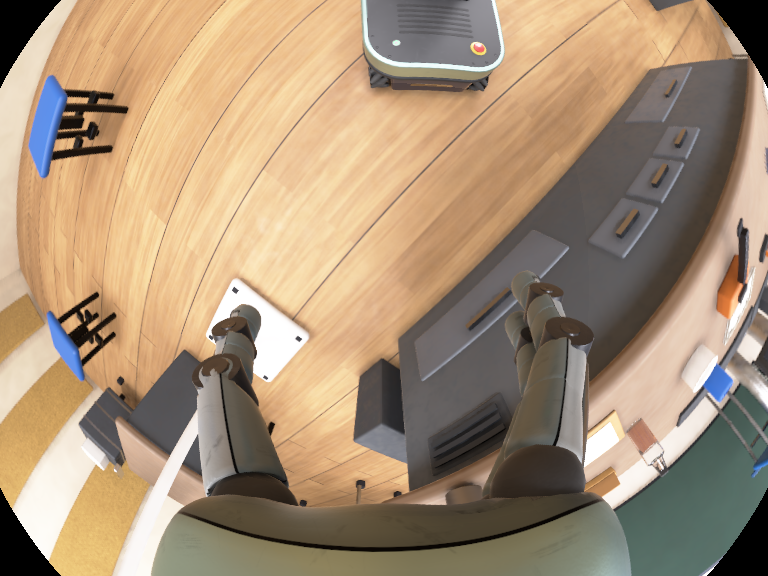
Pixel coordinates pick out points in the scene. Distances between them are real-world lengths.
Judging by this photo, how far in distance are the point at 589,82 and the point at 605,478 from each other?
5.145 ft

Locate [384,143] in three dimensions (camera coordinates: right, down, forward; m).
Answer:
(0.002, -0.517, 0.837)

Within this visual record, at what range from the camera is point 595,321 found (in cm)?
43.4

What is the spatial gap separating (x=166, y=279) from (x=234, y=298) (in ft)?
1.618

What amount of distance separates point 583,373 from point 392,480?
2.398m

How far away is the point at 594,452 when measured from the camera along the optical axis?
355 millimetres

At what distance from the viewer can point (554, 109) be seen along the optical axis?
0.739 meters

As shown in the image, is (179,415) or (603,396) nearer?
(603,396)

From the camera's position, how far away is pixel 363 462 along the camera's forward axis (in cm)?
166.5

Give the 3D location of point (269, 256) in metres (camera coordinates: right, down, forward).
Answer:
(-0.476, -0.131, 1.009)

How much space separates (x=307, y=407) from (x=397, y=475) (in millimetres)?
1083

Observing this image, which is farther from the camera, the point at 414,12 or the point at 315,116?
the point at 315,116

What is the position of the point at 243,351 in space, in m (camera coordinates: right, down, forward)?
(-0.056, 0.025, 0.091)

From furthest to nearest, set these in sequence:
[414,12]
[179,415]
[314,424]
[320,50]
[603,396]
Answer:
1. [314,424]
2. [179,415]
3. [320,50]
4. [414,12]
5. [603,396]

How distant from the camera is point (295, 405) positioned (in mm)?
1383

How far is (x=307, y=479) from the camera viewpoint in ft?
6.071

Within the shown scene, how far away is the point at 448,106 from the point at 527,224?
1.758 ft

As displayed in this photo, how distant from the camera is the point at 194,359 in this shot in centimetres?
123.9

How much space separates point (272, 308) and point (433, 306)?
70.1cm

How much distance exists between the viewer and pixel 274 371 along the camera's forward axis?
3.955 ft

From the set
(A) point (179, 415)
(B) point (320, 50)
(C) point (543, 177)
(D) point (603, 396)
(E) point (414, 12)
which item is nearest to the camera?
(D) point (603, 396)

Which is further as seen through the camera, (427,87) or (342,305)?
(342,305)

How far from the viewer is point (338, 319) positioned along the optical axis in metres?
1.132
